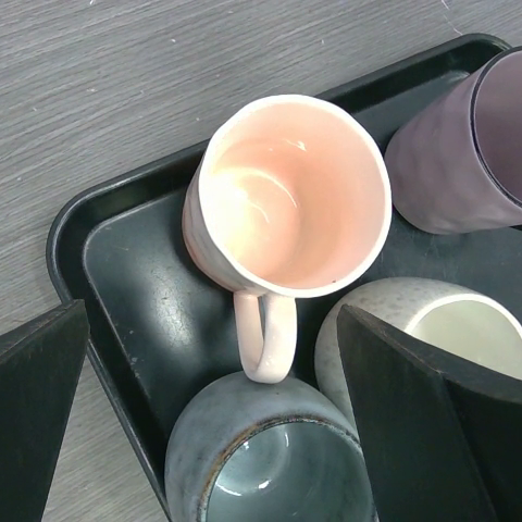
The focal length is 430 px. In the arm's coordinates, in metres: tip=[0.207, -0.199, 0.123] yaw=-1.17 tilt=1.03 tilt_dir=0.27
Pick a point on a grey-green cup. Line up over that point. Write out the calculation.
Grey-green cup: at (259, 451)
Where the gripper would land: (176, 314)
Gap right in the picture ≈ 0.048 m
Gap up in the picture ≈ -0.078 m
Picture right, in the arm's axes = (cos(yaw), sin(yaw)) = (cos(-1.17), sin(-1.17)) = (0.390, -0.921)
Picture up, in the arm's axes = (-sin(yaw), cos(yaw)) = (0.921, 0.390)
Move = gap right × picture right + gap up × picture up = 0.048 × (0.390, -0.921) + (-0.078) × (0.921, 0.390) = (-0.053, -0.075) m
Target = tip + move = (0.207, -0.199) + (-0.053, -0.075) = (0.154, -0.274) m
Distance to move = √((-0.053)² + (-0.075)²) = 0.092 m
Lined up to begin with (within 0.02 m)? 0.092 ≥ 0.02, so no
